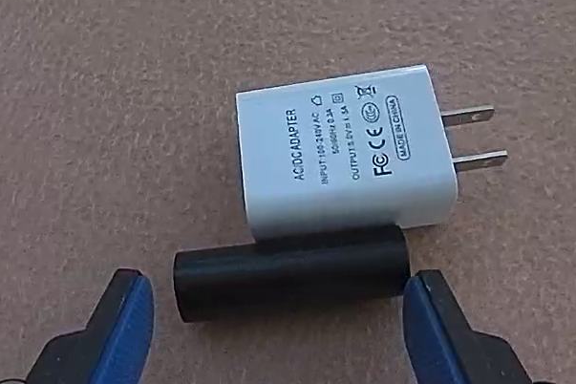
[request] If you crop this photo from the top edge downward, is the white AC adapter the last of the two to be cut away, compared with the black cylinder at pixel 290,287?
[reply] No.
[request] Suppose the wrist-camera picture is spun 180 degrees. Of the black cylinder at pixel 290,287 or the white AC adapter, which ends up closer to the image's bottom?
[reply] The white AC adapter.
